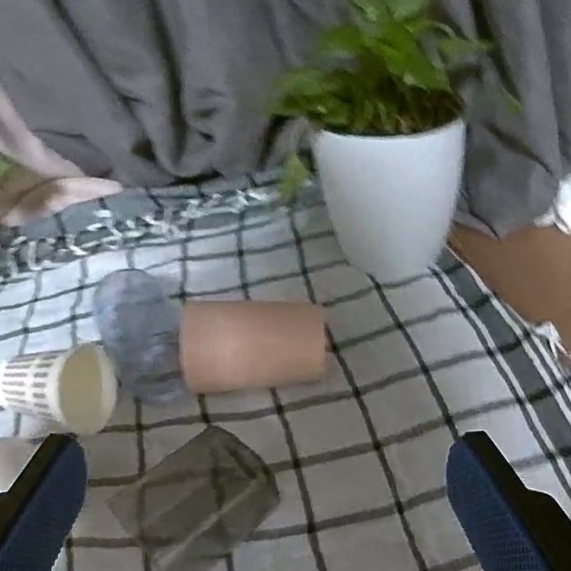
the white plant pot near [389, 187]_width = 0.118 m
